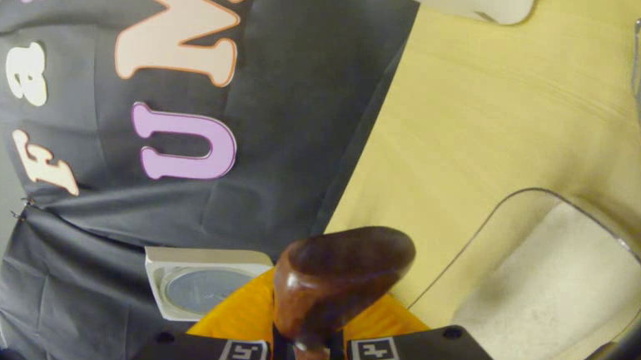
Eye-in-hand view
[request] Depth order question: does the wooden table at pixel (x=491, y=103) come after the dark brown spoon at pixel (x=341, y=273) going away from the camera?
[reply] yes
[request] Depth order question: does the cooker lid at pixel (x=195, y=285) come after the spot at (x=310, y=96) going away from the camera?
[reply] no
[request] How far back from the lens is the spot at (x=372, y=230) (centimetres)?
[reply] 7.9 cm
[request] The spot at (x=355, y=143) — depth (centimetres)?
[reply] 75.2 cm
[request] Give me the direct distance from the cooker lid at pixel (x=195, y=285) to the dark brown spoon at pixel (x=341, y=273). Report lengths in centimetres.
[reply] 44.6 cm
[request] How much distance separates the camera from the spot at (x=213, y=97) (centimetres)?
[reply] 59.8 cm
